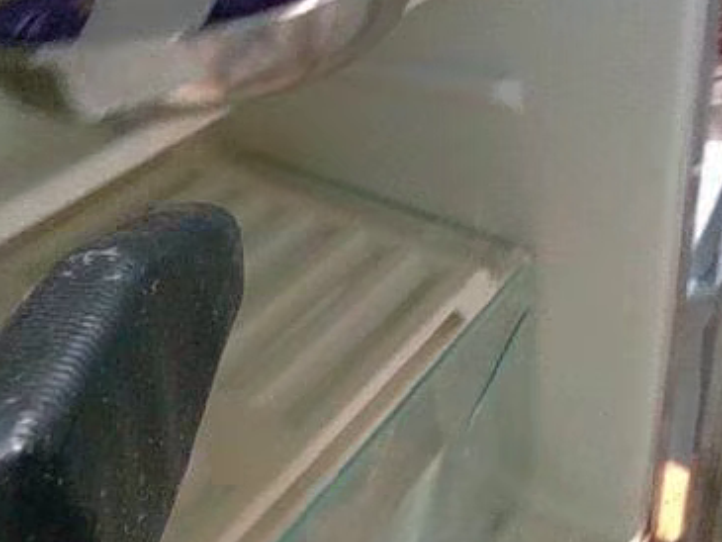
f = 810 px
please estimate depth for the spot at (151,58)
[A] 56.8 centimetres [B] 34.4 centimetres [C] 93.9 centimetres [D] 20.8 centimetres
D
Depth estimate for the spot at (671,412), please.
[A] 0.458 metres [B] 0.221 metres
A
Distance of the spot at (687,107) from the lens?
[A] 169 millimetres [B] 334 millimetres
B
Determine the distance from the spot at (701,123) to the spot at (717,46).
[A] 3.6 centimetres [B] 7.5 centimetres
A
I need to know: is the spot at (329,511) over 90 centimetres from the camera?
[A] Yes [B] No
B
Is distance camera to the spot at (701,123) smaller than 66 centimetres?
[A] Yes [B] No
A
